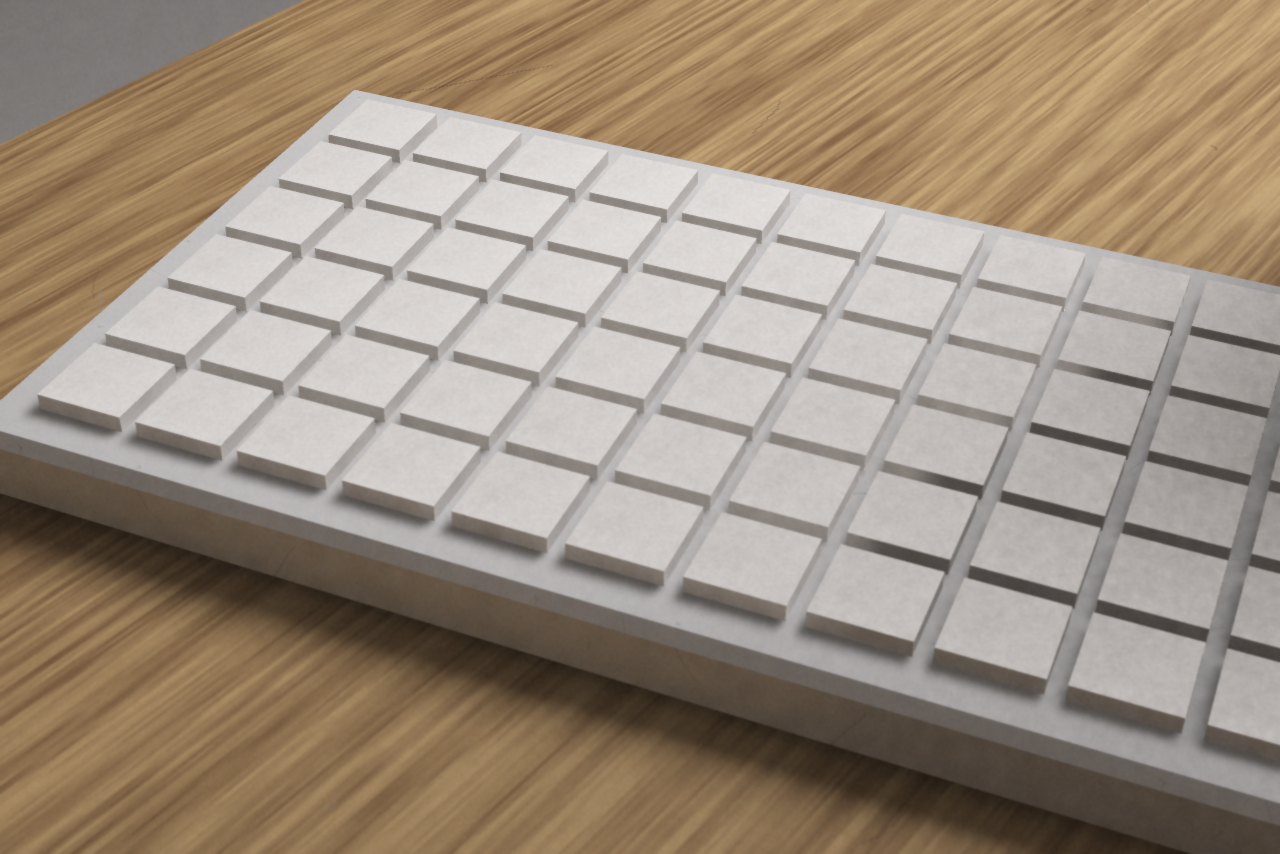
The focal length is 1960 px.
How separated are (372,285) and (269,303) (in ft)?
0.060

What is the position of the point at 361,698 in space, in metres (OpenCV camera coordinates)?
(-0.041, 0.040, 0.290)

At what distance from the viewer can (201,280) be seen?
349 millimetres

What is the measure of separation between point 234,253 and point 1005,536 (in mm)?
150

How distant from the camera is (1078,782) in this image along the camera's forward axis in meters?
0.266

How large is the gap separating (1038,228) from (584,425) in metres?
0.127

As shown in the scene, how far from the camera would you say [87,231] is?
1.291ft

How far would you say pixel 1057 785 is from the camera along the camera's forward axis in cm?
26.8

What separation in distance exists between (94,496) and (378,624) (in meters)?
0.053

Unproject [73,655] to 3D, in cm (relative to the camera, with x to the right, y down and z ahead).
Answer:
(-8.6, 3.5, 29.7)

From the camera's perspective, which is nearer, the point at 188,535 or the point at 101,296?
the point at 188,535

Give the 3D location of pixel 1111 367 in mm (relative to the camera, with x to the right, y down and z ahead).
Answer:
(79, -10, 329)

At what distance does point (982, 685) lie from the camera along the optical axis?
0.898 ft

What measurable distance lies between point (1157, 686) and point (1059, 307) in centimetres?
9.3

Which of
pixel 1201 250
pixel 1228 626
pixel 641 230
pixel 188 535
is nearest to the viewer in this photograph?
pixel 1228 626

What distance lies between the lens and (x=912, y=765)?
0.908 feet

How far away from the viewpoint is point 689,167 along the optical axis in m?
0.388

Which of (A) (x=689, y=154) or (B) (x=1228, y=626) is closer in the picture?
(B) (x=1228, y=626)

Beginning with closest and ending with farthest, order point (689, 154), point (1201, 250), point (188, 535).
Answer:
point (188, 535)
point (1201, 250)
point (689, 154)

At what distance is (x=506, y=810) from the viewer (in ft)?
0.897

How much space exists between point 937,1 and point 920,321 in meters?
0.167

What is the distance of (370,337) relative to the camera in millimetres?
338

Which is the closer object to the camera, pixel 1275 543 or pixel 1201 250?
pixel 1275 543
